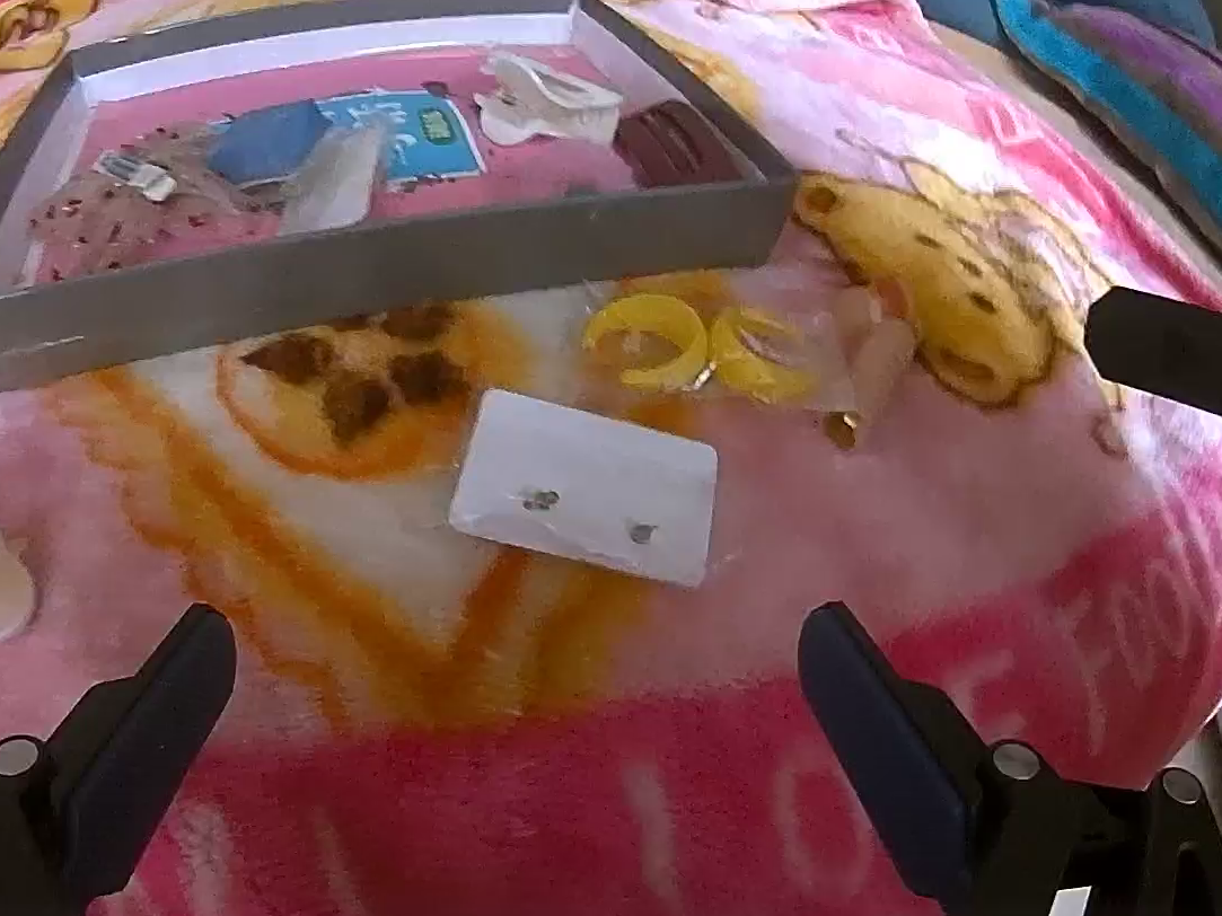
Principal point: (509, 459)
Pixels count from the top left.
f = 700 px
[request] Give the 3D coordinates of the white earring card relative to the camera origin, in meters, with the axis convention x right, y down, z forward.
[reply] 0.018, 0.019, 0.168
